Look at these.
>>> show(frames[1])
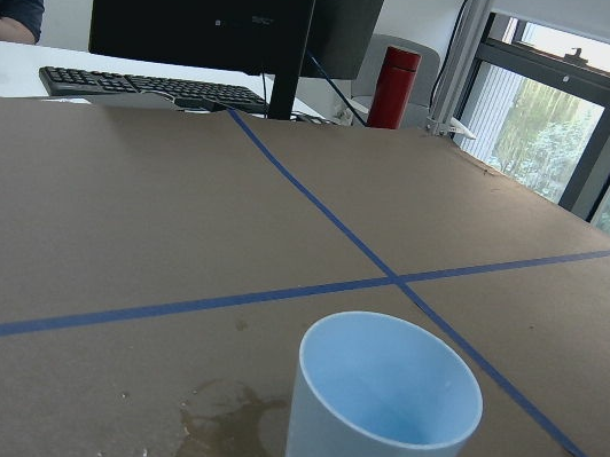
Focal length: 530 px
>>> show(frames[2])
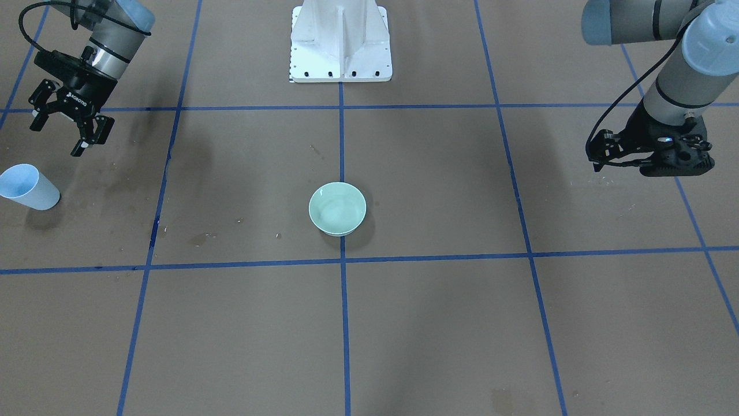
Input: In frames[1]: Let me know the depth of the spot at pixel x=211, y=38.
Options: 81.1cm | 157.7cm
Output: 81.1cm
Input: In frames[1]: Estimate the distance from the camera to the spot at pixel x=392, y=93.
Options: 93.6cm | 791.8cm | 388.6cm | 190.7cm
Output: 93.6cm
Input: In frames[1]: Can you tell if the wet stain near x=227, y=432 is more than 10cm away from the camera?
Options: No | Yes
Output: Yes
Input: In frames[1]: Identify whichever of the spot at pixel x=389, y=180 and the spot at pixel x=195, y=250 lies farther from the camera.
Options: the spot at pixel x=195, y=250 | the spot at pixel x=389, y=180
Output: the spot at pixel x=389, y=180
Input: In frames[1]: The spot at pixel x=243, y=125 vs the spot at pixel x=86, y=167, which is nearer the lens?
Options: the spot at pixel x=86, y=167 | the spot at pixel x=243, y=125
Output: the spot at pixel x=86, y=167
